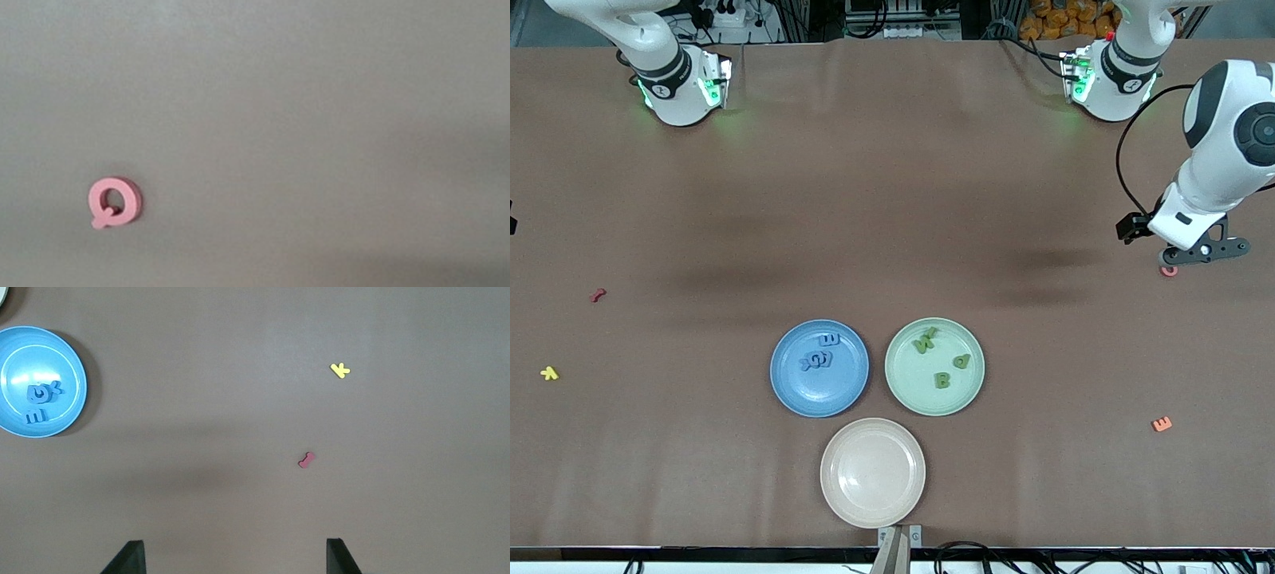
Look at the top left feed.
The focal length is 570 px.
* **the pink letter at pixel [113, 205]_width:** 0.035 m
